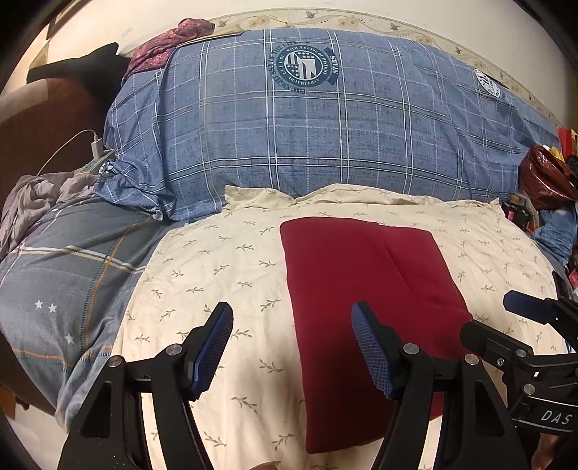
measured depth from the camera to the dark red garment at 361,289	18.7 centimetres
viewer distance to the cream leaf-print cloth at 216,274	26.4 centimetres
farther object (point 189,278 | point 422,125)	point 422,125
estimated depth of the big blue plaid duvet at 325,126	40.2 centimetres
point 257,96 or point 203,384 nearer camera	point 203,384
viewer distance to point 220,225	36.3 centimetres
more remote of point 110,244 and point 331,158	point 331,158
